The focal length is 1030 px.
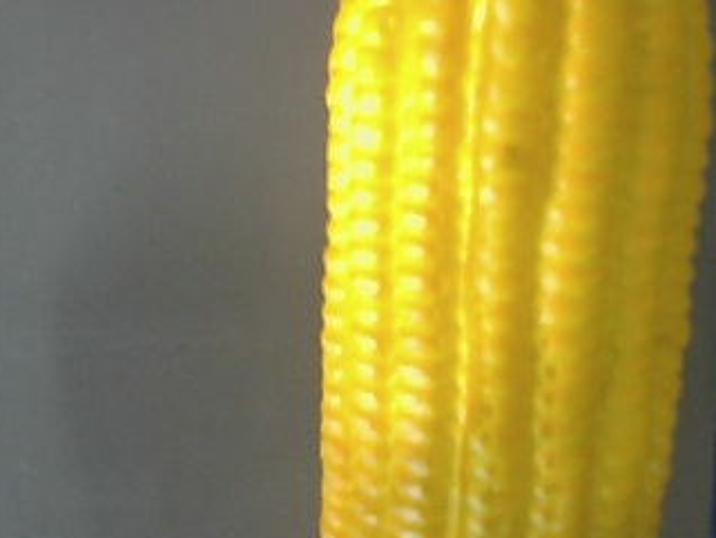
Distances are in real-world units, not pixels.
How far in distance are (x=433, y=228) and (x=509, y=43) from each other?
0.084 ft

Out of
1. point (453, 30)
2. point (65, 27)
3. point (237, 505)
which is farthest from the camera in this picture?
point (237, 505)

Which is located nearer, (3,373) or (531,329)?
(531,329)

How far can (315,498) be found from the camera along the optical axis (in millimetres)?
193

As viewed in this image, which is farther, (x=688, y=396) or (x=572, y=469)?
(x=688, y=396)

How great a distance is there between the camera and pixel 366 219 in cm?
14.0

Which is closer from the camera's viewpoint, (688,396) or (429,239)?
(429,239)

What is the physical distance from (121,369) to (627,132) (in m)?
0.100

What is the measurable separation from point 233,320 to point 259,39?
0.163ft

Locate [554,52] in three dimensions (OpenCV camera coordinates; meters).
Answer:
(0.025, -0.027, 0.129)

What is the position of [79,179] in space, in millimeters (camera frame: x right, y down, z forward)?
(-48, -15, 177)

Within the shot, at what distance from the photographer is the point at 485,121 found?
131 mm

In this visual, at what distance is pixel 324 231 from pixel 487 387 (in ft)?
0.176

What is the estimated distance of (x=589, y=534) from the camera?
0.473ft

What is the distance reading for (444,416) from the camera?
0.141 metres

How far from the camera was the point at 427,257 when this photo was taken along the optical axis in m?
0.137

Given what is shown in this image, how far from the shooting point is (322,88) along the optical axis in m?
0.176

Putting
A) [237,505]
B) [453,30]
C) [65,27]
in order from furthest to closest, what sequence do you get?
[237,505] > [65,27] > [453,30]

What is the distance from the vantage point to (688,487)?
0.196 meters

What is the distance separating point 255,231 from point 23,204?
4.0cm

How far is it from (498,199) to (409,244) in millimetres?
13

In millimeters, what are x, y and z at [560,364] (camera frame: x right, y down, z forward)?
(27, 12, 137)

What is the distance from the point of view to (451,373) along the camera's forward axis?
140 millimetres
